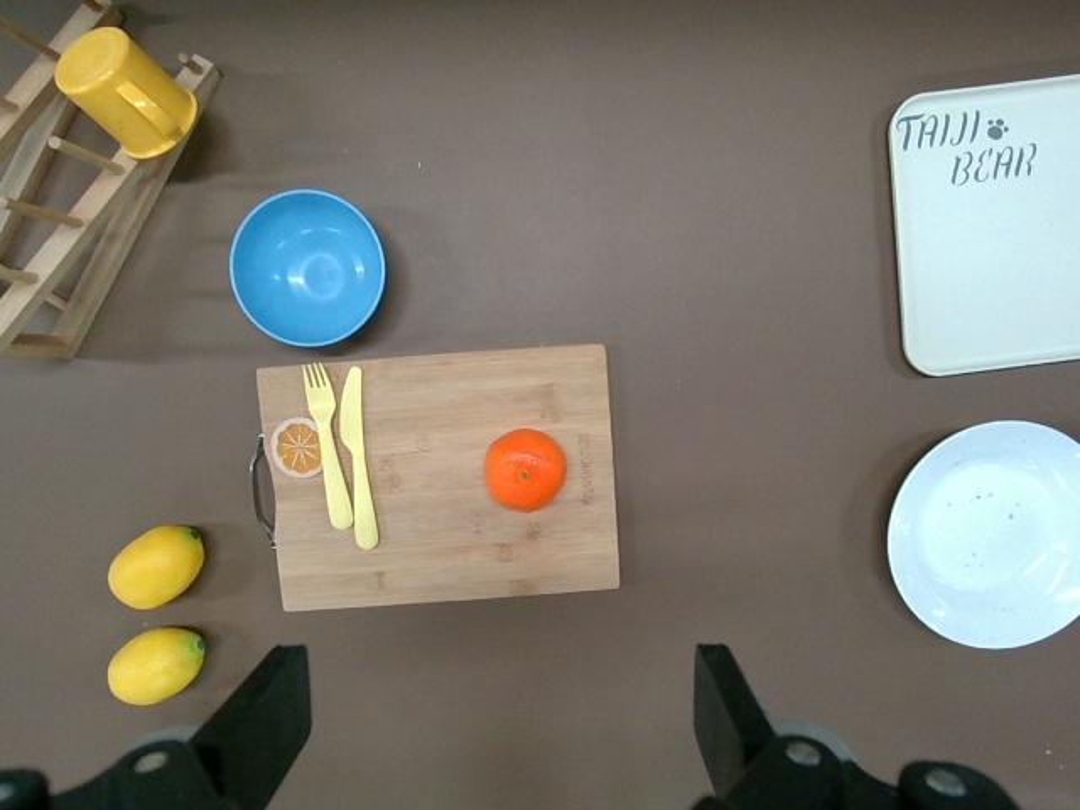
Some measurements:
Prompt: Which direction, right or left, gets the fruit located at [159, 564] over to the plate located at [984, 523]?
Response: right

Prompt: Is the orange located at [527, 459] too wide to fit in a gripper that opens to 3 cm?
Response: yes

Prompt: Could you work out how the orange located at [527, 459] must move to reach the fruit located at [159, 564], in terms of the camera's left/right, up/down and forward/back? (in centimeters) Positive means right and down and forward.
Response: -33.4, +9.7, +2.1

